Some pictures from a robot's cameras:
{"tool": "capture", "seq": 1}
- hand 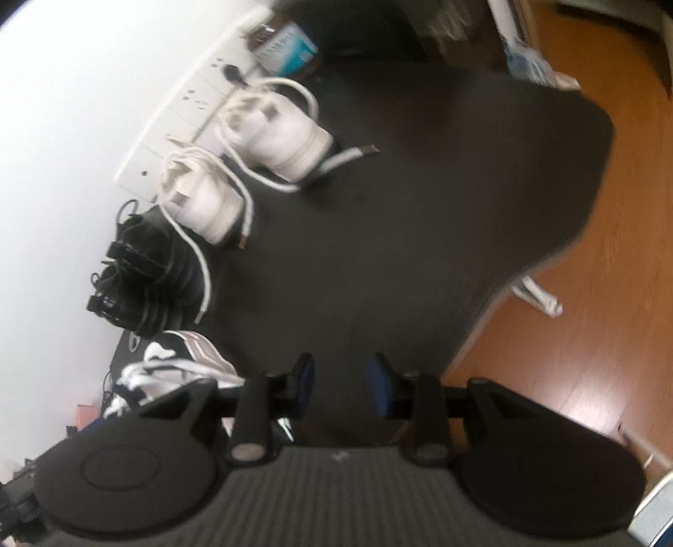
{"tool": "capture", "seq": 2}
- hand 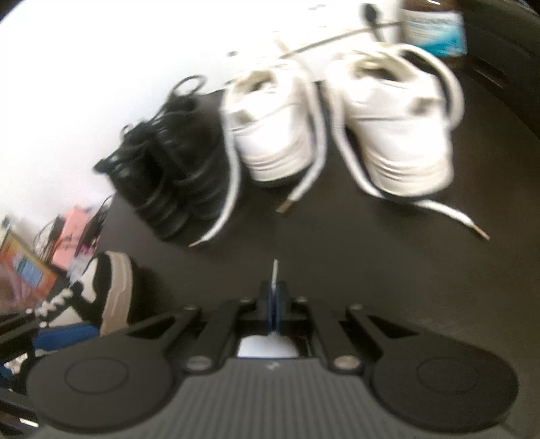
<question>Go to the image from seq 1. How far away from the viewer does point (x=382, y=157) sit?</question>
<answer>303 millimeters</answer>
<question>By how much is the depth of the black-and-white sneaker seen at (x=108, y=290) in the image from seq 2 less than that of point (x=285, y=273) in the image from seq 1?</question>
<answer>73 millimeters</answer>
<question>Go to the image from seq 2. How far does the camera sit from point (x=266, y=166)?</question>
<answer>265 millimeters</answer>
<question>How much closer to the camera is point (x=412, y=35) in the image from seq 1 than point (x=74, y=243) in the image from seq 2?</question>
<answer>187 millimeters</answer>
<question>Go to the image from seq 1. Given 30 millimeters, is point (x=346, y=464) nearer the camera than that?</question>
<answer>nope</answer>
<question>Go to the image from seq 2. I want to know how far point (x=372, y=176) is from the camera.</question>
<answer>222 millimeters</answer>
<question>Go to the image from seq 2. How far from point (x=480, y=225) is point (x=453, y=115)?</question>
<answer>104 millimeters</answer>
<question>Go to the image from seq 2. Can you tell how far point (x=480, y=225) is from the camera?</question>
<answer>158 millimeters</answer>
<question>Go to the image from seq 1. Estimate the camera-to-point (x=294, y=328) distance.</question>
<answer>290 millimeters</answer>
